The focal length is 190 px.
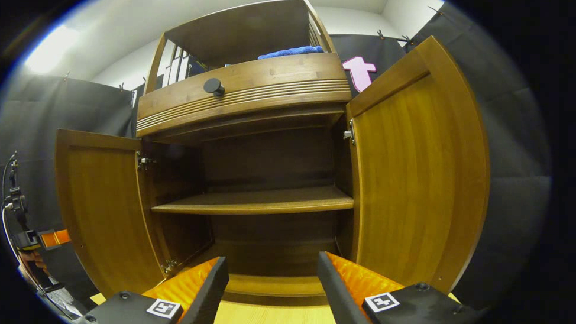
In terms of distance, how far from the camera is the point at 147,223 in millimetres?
397

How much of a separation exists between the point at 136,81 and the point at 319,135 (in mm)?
1488

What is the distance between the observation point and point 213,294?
85 mm

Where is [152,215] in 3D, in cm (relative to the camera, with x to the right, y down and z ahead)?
(-39.1, 17.1, 42.7)

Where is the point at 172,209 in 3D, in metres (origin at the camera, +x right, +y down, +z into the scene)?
(-0.315, 0.142, 0.433)

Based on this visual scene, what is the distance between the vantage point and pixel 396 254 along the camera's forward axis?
0.665ft

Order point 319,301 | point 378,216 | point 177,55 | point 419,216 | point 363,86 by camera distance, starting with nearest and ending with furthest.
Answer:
1. point 419,216
2. point 378,216
3. point 319,301
4. point 177,55
5. point 363,86

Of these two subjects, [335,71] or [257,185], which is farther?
[257,185]

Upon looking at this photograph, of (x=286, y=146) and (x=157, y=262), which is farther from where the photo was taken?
(x=286, y=146)

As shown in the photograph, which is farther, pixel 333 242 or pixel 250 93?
pixel 333 242

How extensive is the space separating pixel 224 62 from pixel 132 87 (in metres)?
0.943

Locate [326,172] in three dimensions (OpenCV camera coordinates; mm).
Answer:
(144, 45, 699)

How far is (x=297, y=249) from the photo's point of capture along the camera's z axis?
72.6cm

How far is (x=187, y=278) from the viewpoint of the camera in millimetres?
91

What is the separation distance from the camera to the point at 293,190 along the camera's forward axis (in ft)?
2.056

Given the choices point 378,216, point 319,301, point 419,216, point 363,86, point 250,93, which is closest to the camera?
point 419,216

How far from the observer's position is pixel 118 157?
0.328m

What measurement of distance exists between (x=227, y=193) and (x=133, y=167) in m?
0.367

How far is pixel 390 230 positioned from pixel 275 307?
50.2cm

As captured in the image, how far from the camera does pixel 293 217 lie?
0.768 m

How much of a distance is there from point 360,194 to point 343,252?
309 mm

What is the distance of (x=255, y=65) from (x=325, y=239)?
2.566ft

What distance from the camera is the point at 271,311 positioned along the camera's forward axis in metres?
0.416
